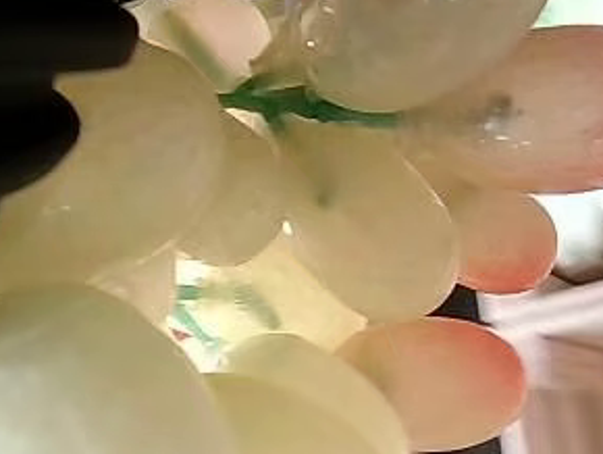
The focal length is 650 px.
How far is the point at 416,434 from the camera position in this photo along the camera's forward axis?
0.331 feet

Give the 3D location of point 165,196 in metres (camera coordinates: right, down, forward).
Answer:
(-0.017, -0.003, 0.083)

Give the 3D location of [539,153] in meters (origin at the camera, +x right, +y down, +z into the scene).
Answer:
(0.033, -0.010, 0.092)

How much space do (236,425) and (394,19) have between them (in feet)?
0.168

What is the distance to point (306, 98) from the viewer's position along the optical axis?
99 millimetres

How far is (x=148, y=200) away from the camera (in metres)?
0.082

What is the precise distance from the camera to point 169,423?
0.064 meters

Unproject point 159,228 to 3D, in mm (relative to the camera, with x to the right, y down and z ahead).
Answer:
(-18, 0, 84)

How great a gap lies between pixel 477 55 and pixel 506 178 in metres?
0.023

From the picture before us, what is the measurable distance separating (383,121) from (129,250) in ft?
0.135

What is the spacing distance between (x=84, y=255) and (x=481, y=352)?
0.066m

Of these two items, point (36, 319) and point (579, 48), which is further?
point (579, 48)

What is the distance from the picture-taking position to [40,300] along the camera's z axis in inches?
2.73

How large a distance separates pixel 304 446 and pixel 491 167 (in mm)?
49

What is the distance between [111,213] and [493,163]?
0.054 metres

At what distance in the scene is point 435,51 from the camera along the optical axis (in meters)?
0.081

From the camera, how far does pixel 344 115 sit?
0.099m

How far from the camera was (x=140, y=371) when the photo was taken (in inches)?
2.54

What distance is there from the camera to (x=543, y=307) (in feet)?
1.275
